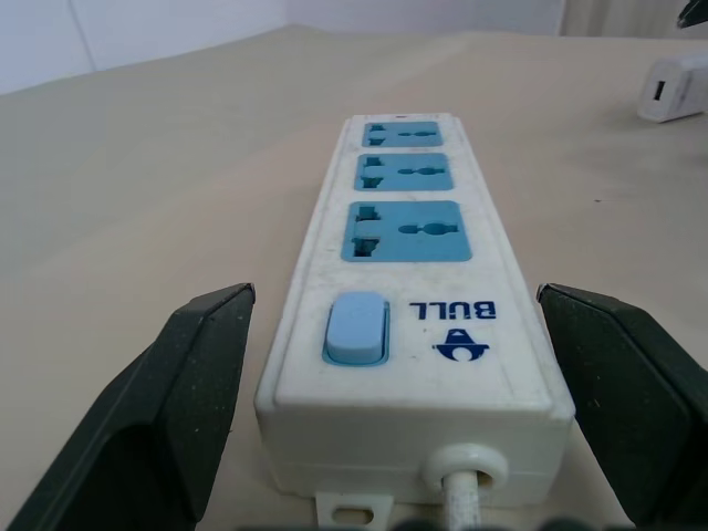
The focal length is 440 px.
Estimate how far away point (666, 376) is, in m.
0.063
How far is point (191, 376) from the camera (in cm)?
6.8
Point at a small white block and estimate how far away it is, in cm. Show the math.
Position in the image: (673, 87)
Edge pixels: (672, 58), (672, 120)
Size in pixels = 120 - 58 = 62 px
True size ≈ 3.6 cm
Distance = focal length × true size / size in pixels = 440 × 3.6 / 62 = 25.5 cm
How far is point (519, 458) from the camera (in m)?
0.079
